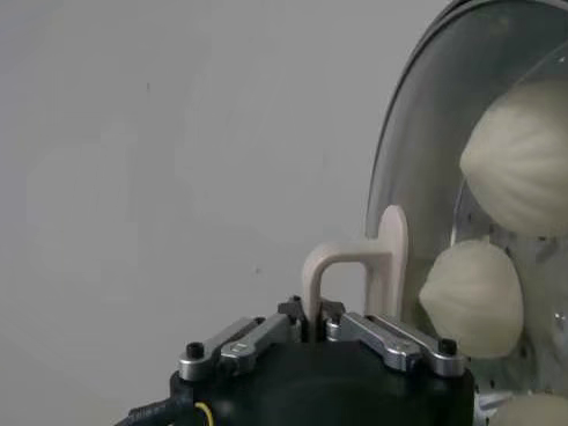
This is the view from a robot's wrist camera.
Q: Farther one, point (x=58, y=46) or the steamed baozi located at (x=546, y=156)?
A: point (x=58, y=46)
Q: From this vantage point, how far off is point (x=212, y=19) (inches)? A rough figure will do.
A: Its depth is about 17in.
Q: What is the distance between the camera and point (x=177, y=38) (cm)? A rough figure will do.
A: About 45cm.
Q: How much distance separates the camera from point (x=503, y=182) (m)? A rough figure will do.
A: That's 0.18m.
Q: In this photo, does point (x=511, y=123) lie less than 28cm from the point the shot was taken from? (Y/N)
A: Y
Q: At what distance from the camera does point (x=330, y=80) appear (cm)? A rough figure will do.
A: It's 46cm away.
